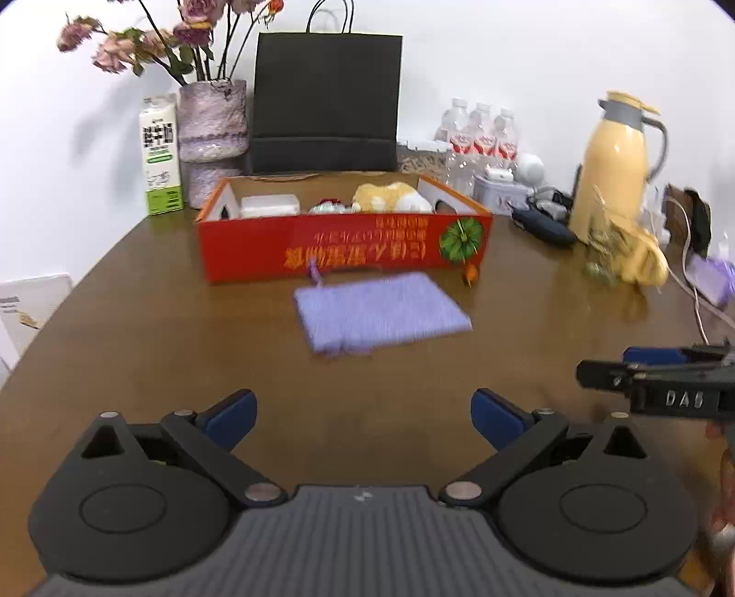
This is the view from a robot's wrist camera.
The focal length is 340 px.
Input: Estimate the camera's range to point [208, 68].
Output: 42 cm, roughly.
Input: Point [466, 261] is how far from point [208, 68]?
Output: The distance is about 51 cm.
Input: If you measured from the camera, would point [638, 305] or point [276, 318] be closer?
Output: Point [276, 318] sits closer.
Input: From this vantage point, how far off is point [466, 261]?
Output: 40 cm from the camera.
